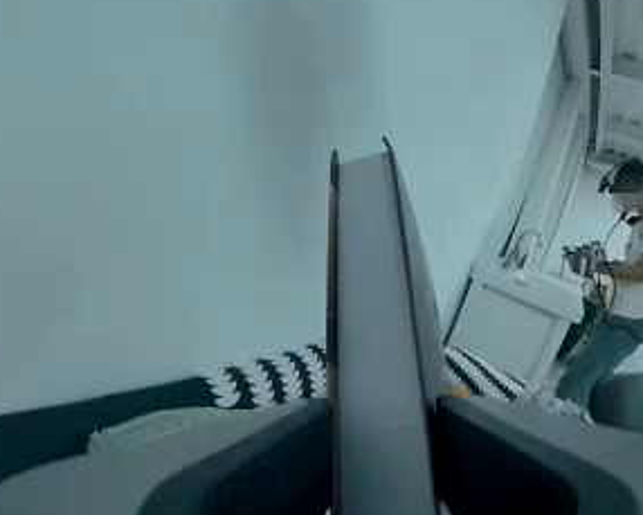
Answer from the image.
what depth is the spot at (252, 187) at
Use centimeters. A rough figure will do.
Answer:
It's about 48 centimeters away.
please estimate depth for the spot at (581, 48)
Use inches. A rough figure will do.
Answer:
Around 72 inches.
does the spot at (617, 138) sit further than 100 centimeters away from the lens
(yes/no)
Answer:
Yes
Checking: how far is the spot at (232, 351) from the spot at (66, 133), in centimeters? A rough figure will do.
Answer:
Straight line: 41 centimeters.
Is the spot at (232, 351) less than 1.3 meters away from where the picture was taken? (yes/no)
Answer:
Yes
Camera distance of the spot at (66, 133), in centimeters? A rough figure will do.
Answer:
It's about 30 centimeters away.
